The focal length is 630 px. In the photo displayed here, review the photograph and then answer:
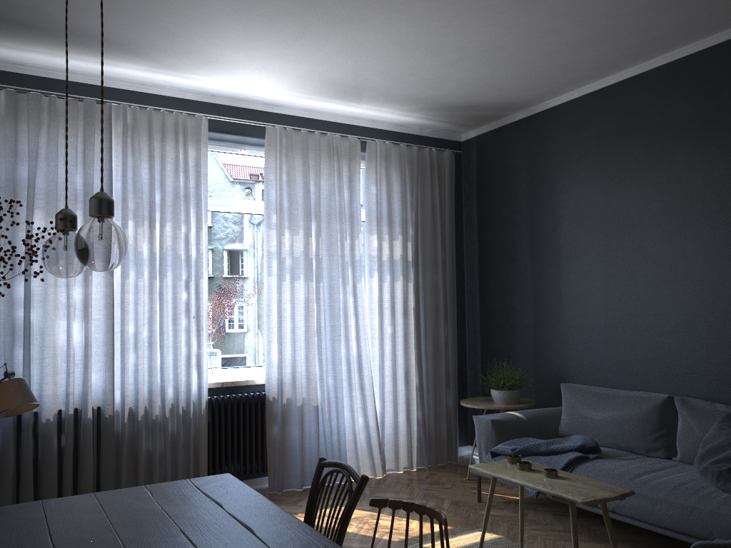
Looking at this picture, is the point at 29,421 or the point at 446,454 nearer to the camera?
the point at 29,421

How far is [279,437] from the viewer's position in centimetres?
474

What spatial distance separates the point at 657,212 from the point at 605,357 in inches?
43.0

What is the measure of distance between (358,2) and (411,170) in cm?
221

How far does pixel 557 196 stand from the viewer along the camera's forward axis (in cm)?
499

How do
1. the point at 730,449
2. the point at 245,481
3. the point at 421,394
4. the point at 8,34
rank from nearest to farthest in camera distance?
the point at 730,449 < the point at 8,34 < the point at 245,481 < the point at 421,394

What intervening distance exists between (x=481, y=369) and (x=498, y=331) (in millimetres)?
429

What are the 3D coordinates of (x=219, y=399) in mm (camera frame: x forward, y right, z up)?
(4617, -1065, -840)

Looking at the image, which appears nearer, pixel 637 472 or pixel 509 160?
pixel 637 472

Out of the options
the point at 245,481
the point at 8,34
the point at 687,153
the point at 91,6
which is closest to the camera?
the point at 91,6

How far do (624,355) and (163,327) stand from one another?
3217 millimetres

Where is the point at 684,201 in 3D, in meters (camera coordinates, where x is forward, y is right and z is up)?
(4.08, 2.05, 0.53)

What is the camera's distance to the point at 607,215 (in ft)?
15.1

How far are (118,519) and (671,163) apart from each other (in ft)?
12.7

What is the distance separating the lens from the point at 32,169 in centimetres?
401

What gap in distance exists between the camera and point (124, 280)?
166 inches

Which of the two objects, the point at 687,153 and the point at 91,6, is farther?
the point at 687,153

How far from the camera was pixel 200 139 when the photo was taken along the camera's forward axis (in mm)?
4529

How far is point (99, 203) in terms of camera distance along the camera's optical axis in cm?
138

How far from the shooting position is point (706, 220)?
395 centimetres

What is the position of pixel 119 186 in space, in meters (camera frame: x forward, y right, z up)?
(4.28, -1.66, 0.66)

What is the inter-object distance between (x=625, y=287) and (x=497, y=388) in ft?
4.02

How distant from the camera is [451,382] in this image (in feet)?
18.2
